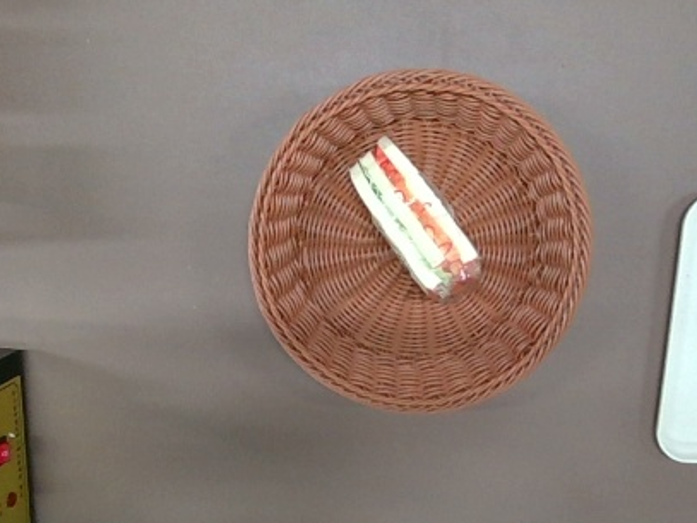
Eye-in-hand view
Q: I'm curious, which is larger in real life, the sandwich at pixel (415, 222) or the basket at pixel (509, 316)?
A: basket
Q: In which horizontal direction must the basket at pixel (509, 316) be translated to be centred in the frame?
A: left
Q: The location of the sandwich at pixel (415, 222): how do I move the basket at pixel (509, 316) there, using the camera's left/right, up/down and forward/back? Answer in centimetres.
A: left by 9.4, up by 7.3, back by 10.2
